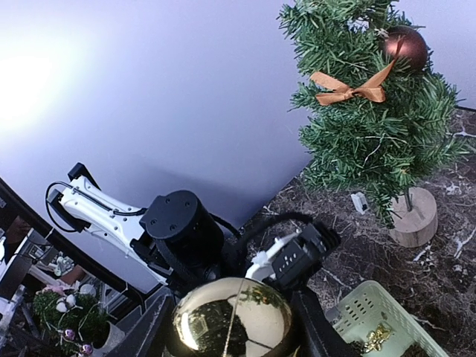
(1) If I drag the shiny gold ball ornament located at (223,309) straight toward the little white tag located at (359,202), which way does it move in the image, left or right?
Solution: right
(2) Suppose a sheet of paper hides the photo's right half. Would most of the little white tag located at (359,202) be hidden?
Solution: yes
